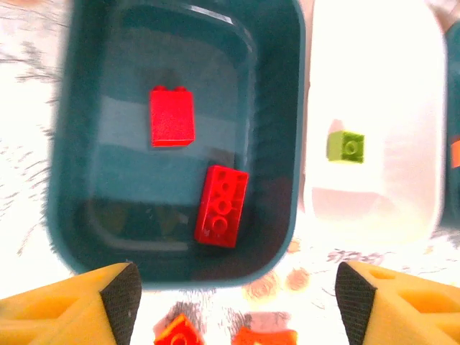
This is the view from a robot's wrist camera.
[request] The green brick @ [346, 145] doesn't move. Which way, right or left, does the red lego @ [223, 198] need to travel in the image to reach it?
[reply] Right.
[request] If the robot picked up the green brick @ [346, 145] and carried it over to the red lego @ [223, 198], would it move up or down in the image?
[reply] Down.
